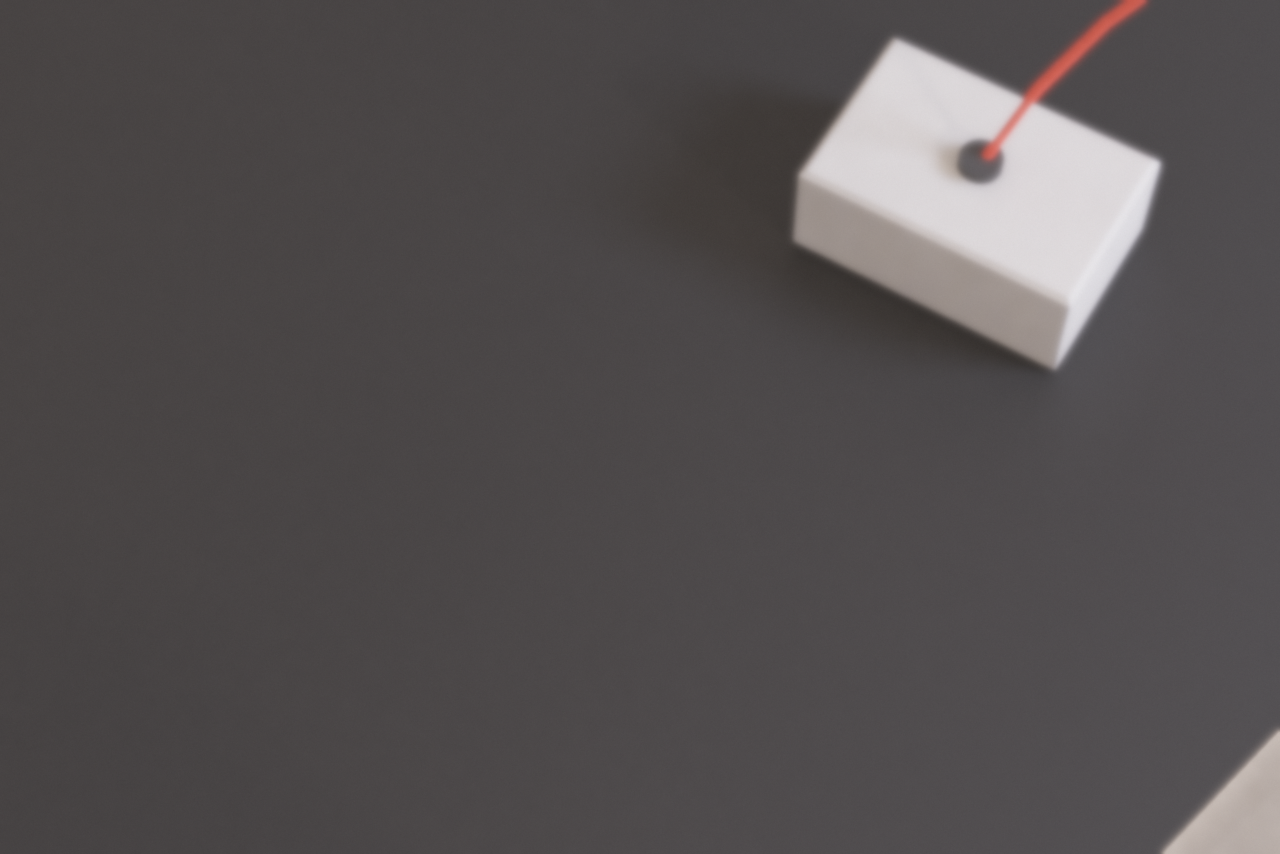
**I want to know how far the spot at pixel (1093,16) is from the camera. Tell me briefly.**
Its depth is about 100.5 centimeters.

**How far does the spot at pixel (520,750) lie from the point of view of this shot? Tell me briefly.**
I'd say 86.3 centimeters.

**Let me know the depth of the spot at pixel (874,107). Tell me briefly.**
Estimated at 93.0 centimeters.

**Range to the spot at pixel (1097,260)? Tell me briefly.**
It's about 90.1 centimeters away.

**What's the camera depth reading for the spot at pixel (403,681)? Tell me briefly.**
87.5 centimeters.

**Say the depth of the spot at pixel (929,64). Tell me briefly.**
It's 93.9 centimeters away.

